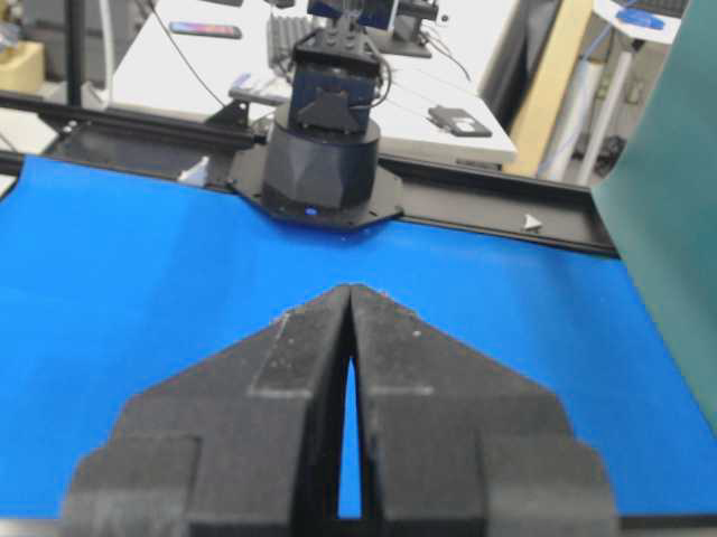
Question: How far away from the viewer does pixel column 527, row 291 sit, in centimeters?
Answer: 75.2cm

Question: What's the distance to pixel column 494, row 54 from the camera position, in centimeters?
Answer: 267.9cm

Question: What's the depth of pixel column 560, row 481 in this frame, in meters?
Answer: 0.079m

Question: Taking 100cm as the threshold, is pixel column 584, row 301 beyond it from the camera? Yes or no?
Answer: no

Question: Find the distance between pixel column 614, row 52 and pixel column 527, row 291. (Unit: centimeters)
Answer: 225.0cm

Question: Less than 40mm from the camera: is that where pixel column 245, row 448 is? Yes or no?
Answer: no

